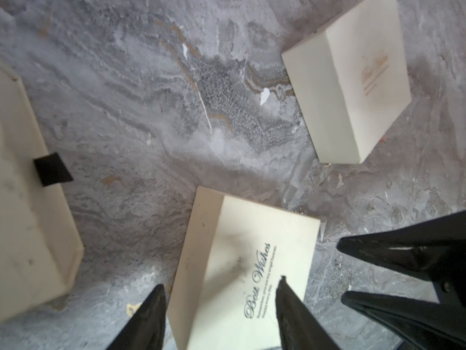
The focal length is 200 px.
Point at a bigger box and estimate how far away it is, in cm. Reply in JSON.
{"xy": [250, 242], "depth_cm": 10.2}
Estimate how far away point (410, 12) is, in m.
0.23
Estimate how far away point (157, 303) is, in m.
0.08
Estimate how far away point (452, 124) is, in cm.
33.0
